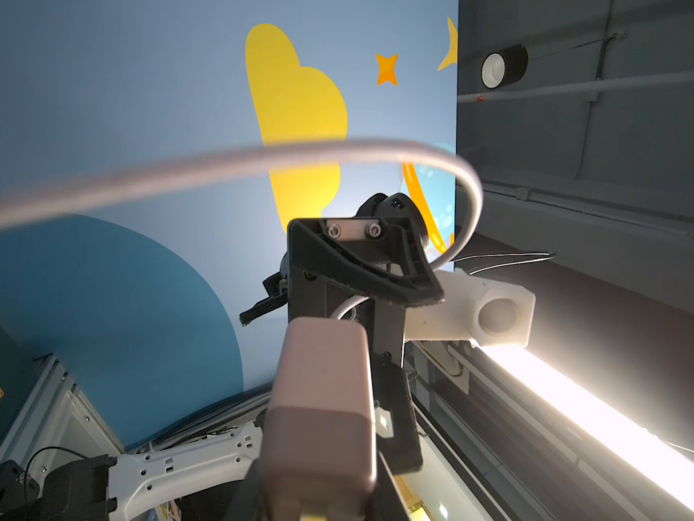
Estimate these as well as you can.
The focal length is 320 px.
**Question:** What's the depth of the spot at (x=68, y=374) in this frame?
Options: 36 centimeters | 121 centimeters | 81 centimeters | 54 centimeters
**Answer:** 54 centimeters

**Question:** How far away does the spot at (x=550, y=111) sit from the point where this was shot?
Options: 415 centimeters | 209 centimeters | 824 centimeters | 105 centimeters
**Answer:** 209 centimeters

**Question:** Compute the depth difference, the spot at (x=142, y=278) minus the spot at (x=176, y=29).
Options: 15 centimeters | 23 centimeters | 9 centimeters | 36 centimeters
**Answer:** 9 centimeters

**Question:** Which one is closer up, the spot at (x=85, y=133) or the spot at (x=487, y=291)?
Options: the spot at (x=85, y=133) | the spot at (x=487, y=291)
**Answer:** the spot at (x=487, y=291)

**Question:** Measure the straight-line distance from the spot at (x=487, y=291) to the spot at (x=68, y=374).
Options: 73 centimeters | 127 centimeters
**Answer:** 73 centimeters

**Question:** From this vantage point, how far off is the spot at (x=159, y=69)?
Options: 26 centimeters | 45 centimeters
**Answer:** 45 centimeters

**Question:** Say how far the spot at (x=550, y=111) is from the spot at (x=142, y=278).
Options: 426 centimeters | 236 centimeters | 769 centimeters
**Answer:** 236 centimeters

